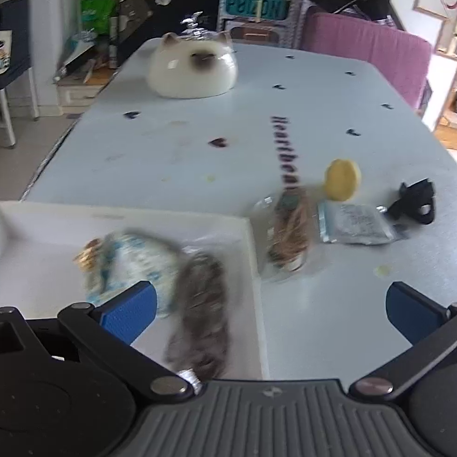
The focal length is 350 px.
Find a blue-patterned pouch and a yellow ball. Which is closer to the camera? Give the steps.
Blue-patterned pouch: at (133, 269), depth ≈ 27.2 cm
Yellow ball: at (342, 173), depth ≈ 43.4 cm
Depths: 27.2 < 43.4
Closer to the camera: blue-patterned pouch
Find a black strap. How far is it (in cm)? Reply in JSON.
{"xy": [414, 201], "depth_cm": 44.1}
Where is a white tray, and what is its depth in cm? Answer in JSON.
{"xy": [39, 222], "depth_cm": 30.0}
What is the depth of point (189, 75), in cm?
59.3
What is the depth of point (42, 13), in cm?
147.4
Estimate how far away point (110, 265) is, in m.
0.27
